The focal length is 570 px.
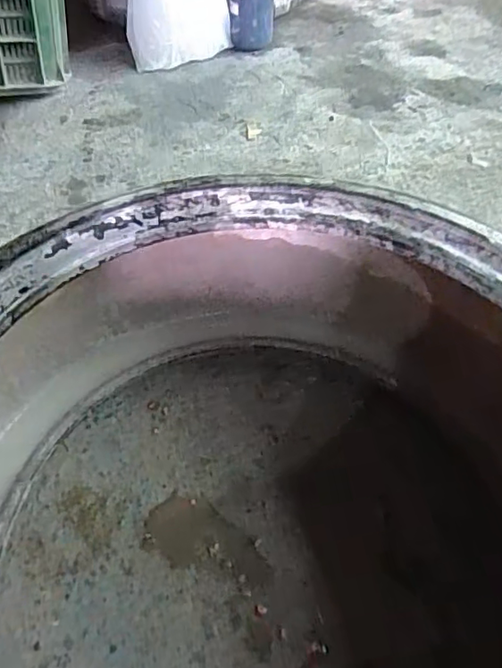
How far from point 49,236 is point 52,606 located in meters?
0.32

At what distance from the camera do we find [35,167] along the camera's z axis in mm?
912

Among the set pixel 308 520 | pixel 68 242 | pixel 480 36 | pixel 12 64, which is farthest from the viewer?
pixel 480 36

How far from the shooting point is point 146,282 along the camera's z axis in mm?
617

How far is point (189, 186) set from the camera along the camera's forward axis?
0.49m

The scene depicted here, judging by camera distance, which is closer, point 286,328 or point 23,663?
point 23,663

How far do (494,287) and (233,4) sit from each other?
3.109 ft

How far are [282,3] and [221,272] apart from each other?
921 mm

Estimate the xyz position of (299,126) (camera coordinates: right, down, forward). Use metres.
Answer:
(0.086, -0.374, 0.986)

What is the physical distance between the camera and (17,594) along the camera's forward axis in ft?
1.70

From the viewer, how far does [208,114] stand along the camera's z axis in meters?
1.02

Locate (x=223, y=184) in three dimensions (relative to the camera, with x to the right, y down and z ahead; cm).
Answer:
(-2.5, -13.8, 50.3)

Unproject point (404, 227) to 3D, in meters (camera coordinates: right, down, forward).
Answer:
(0.129, -0.093, 0.485)

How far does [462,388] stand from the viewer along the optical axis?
0.59m

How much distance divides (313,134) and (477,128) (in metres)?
0.28

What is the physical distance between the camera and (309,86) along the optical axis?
108.0cm

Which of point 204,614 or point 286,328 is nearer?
point 204,614

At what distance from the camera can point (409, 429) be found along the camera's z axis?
1.964ft

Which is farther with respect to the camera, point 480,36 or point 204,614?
point 480,36

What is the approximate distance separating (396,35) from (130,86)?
0.59m

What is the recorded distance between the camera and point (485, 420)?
57.1 cm

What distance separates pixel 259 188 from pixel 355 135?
54.2cm

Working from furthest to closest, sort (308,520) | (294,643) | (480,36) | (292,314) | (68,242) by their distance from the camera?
(480,36), (292,314), (308,520), (294,643), (68,242)
